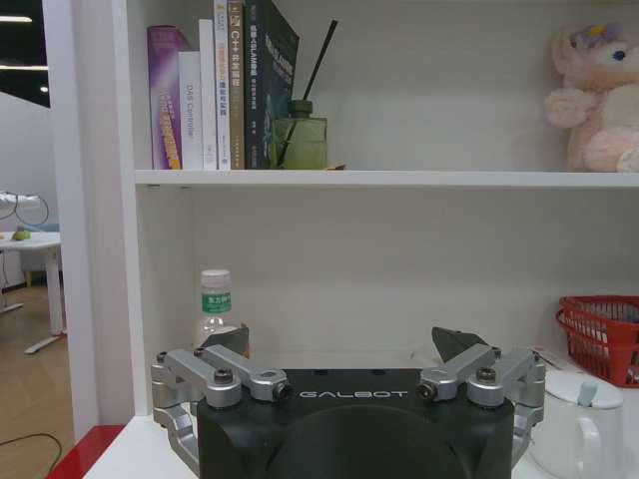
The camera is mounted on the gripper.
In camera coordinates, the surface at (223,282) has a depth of 555 mm.
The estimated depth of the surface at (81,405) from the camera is 802 mm.
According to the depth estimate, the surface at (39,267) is 4432 mm from the camera.
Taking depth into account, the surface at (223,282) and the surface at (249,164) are 173 mm apart.
